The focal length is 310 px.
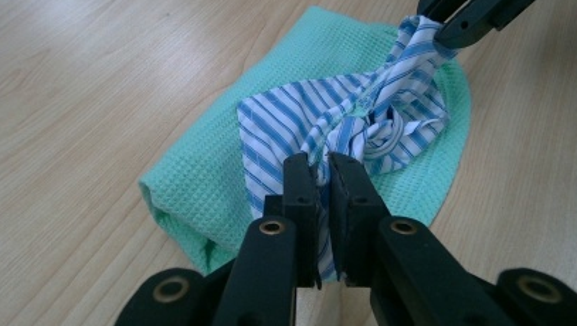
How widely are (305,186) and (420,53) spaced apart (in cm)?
8.4

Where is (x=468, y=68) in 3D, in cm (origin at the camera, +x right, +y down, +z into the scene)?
(11.1, -5.8, 19.0)

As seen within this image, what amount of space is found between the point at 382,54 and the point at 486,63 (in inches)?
2.64

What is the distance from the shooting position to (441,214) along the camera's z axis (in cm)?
14.5

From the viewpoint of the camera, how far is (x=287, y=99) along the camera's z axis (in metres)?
0.150

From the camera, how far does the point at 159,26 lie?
0.241m

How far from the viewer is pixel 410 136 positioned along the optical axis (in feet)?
0.516

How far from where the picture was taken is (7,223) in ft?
0.535

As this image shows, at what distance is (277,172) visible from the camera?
0.116 metres

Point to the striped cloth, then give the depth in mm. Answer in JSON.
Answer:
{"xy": [355, 126], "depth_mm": 116}

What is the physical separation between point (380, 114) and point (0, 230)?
0.202 m

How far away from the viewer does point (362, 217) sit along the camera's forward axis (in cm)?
7.2

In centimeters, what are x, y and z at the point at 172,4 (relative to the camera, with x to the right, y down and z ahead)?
(-9.7, -13.2, 25.4)

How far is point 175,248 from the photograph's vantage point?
0.148 m

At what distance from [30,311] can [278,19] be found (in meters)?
0.228

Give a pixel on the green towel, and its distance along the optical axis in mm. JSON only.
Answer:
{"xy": [199, 183], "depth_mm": 133}

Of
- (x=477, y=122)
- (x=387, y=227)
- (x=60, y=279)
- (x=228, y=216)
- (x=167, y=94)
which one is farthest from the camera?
(x=167, y=94)

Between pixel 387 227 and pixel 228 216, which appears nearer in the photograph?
pixel 387 227
